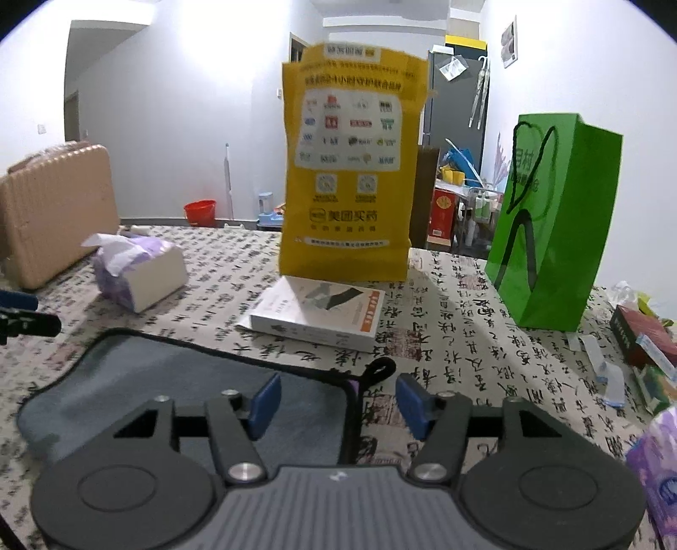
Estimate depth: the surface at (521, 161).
~34.6cm.
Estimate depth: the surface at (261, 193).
~270.3cm.
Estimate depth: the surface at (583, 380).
~26.1cm.
